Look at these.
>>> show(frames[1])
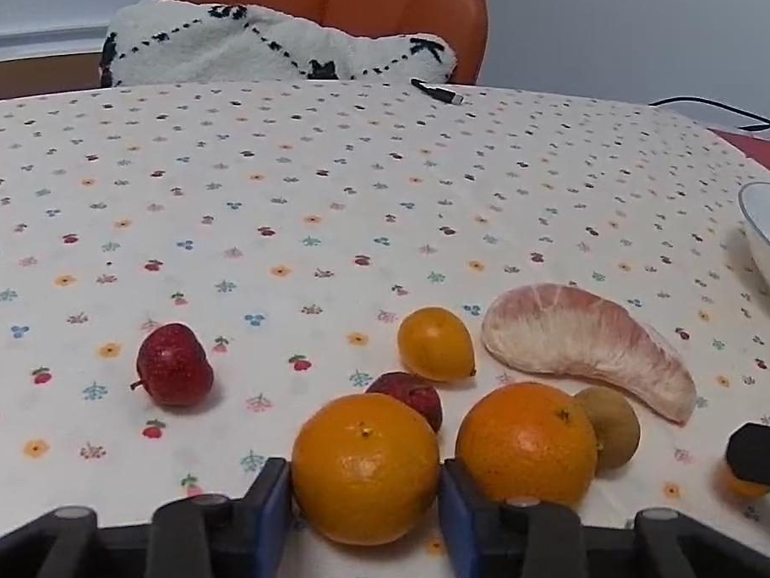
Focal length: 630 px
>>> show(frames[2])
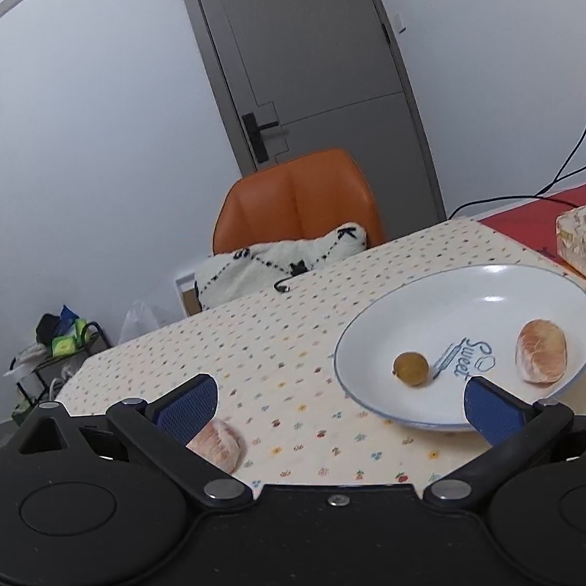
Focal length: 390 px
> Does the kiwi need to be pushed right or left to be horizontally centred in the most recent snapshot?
left
